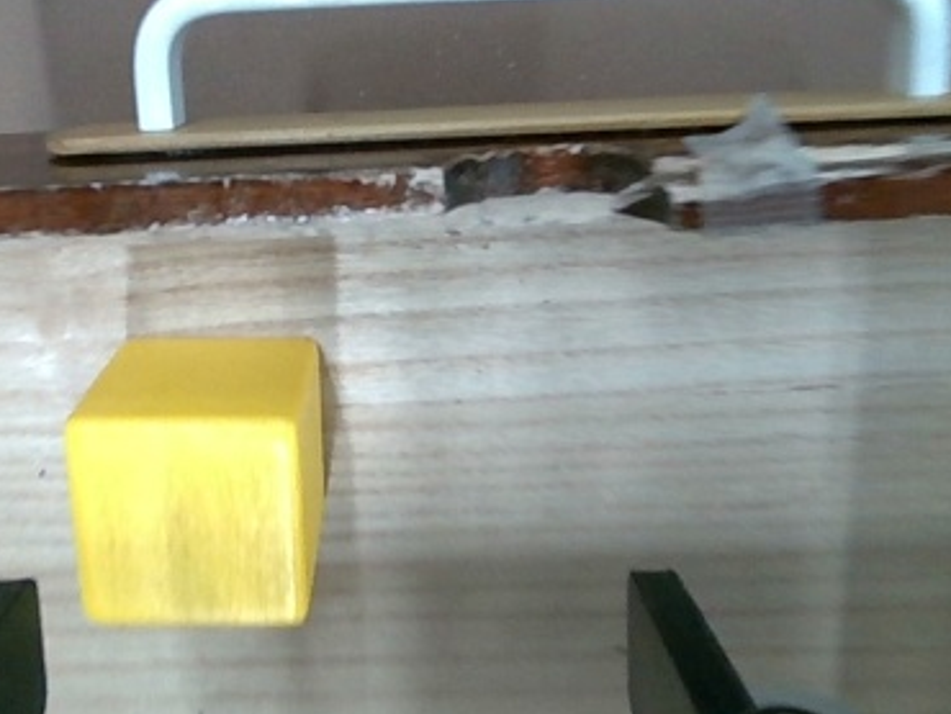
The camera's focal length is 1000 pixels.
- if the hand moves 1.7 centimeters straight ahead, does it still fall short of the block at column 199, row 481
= Yes.
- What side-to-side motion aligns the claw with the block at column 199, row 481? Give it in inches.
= 1.1 left
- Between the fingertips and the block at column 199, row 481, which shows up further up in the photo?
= The block at column 199, row 481.
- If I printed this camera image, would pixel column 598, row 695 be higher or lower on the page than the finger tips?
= Lower.
